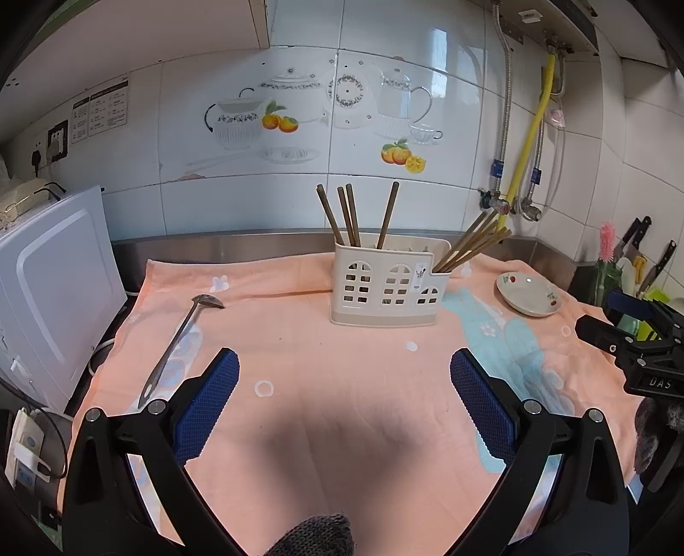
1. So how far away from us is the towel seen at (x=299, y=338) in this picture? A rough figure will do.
40 cm
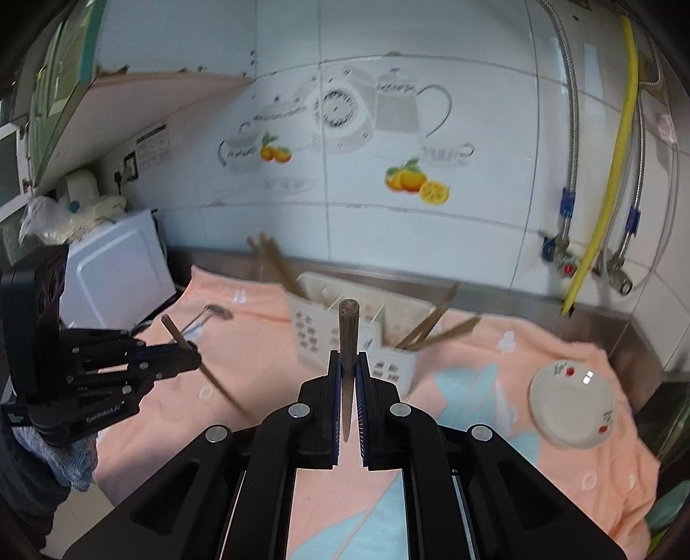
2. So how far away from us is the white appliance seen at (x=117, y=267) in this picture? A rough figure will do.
43 cm
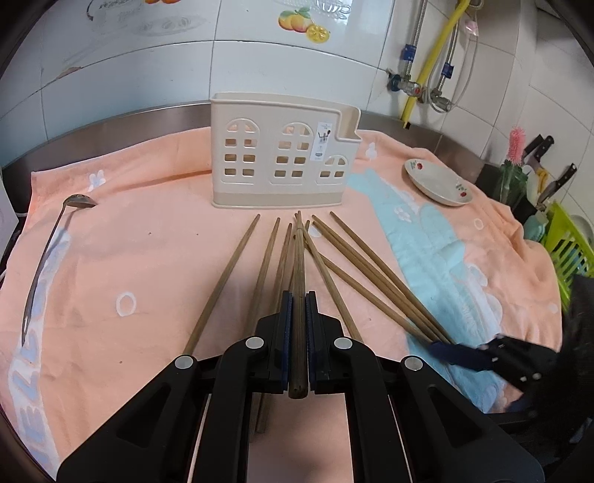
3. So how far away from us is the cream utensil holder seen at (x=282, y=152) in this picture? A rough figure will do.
25 cm
